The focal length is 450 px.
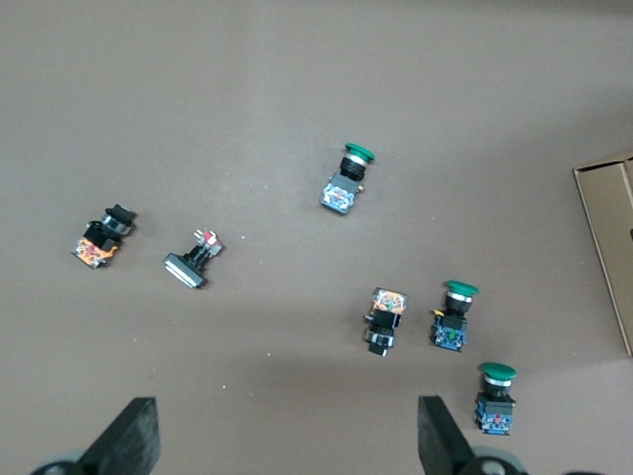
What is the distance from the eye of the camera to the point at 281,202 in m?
0.535

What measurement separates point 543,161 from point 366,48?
25.3 centimetres

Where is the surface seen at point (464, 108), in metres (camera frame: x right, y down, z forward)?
(0.177, -0.154, 0.536)

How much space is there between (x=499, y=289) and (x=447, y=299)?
0.070 meters

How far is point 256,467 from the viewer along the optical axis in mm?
535

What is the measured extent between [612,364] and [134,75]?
0.677 metres

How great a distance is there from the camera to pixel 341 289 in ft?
1.756

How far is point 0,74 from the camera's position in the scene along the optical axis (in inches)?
21.00

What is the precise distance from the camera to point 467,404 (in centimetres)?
53.6

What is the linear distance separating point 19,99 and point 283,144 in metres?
0.320

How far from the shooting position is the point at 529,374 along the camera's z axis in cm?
53.6

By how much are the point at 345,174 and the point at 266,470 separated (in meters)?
0.371

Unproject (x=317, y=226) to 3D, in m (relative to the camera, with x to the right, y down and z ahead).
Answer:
(0.002, -0.013, 0.535)

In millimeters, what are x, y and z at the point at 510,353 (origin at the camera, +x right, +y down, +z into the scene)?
(236, 141, 536)

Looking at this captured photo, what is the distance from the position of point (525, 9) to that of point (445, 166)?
211 millimetres

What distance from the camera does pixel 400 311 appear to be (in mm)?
512

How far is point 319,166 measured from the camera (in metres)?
0.535

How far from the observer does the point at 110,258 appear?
1.750 feet
